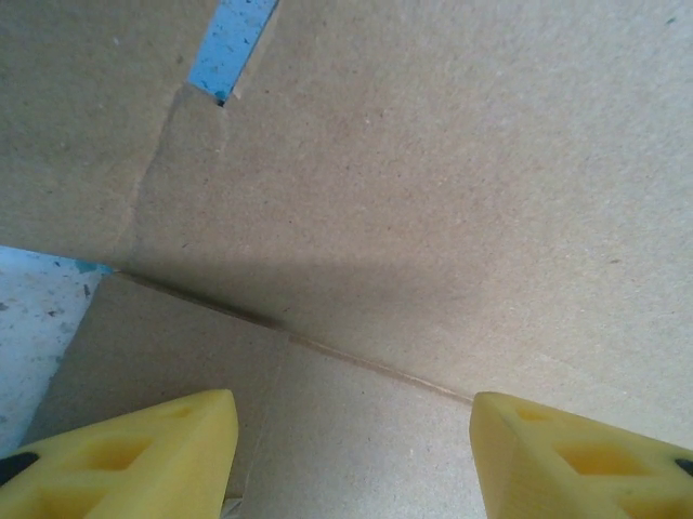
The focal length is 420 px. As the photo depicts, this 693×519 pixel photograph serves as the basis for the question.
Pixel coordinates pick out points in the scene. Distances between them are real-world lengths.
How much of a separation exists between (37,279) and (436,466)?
0.12 metres

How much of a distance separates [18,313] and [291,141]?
6.7 cm

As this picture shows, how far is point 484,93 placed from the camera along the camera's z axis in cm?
7.6

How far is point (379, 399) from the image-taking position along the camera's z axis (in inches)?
4.93

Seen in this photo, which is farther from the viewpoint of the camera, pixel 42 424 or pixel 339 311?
pixel 339 311

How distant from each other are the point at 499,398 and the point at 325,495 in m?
0.06

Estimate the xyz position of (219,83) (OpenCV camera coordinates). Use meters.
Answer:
(-0.022, -0.030, 0.072)

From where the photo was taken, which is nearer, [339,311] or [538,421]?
[538,421]

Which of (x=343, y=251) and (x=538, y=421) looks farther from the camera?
(x=343, y=251)

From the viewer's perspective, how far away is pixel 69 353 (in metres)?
0.09

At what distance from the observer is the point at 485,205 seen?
0.300 feet

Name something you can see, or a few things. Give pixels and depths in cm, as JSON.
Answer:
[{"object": "raised cardboard panel", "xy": [433, 162], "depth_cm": 8.4}]

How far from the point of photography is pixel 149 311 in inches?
3.68

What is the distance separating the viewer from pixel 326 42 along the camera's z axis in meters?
0.07

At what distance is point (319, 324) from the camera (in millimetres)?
112

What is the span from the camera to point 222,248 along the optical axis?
93 millimetres

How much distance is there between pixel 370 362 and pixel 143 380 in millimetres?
62

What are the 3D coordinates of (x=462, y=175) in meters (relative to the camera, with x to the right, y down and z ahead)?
(0.024, -0.017, 0.087)
